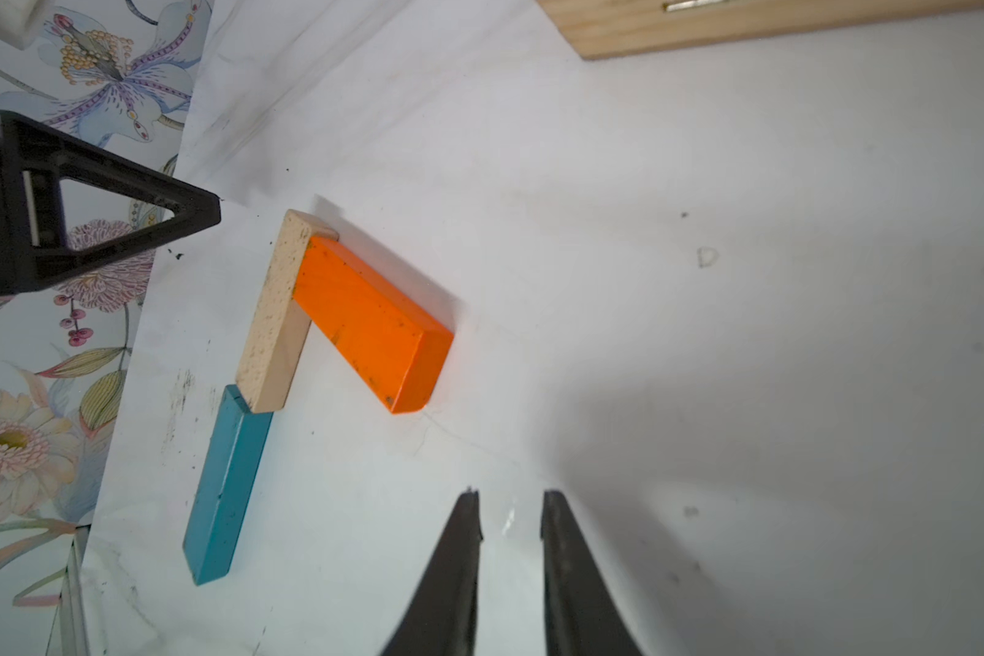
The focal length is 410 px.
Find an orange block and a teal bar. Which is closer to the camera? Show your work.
Orange block: pixel (395, 344), depth ≈ 13.3 cm
Teal bar: pixel (240, 428), depth ≈ 19.7 cm
Compare the depths: 13.3 < 19.7
Closer: orange block
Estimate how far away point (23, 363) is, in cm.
39.7
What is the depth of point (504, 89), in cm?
13.6
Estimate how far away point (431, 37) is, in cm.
16.6
